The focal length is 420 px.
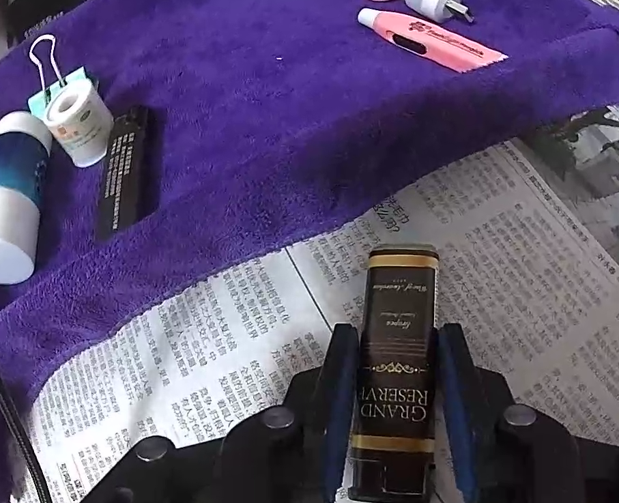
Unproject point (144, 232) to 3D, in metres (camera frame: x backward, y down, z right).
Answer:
(-0.118, -0.005, -0.050)

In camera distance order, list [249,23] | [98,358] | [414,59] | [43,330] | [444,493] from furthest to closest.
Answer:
1. [249,23]
2. [414,59]
3. [98,358]
4. [43,330]
5. [444,493]

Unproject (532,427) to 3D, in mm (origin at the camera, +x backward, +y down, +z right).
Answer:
(-68, 35, 41)

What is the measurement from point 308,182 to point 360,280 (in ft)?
0.123

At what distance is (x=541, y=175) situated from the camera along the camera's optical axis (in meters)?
0.142

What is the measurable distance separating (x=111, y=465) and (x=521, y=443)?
0.433ft

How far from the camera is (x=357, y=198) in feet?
0.462

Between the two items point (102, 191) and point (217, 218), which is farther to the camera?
point (102, 191)

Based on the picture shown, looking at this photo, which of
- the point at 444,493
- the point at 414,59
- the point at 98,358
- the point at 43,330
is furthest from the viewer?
the point at 414,59

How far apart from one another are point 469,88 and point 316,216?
6.6 cm

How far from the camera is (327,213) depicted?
0.139 meters

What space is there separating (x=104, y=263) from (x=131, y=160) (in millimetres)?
61

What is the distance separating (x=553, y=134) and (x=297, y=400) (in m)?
0.146

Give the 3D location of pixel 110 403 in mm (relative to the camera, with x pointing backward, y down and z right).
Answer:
(-134, 55, -75)

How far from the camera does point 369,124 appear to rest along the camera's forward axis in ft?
0.389

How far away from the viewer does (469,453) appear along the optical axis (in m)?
0.069

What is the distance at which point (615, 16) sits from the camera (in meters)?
0.124

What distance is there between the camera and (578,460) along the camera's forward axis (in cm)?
5.7

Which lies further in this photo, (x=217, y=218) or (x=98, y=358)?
(x=98, y=358)

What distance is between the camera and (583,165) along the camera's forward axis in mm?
141

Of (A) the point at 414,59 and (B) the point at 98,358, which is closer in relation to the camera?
(B) the point at 98,358

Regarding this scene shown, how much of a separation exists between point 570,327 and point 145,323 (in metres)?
0.148

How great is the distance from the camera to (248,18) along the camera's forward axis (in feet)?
0.698
